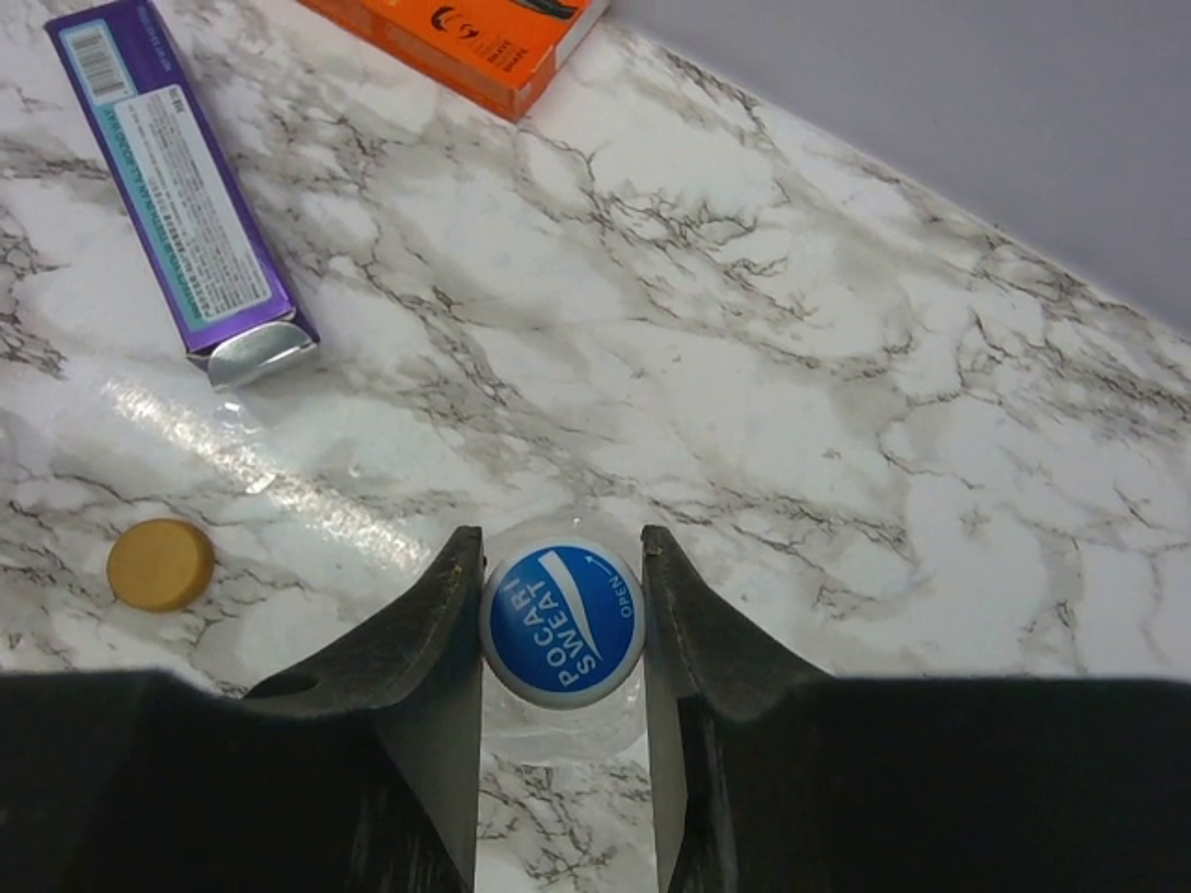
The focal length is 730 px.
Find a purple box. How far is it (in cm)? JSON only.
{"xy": [246, 330], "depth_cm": 30.9}
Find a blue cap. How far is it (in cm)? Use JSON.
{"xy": [564, 605], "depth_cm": 11.7}
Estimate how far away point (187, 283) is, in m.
0.312
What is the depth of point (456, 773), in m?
0.090
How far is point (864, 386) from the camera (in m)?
0.374
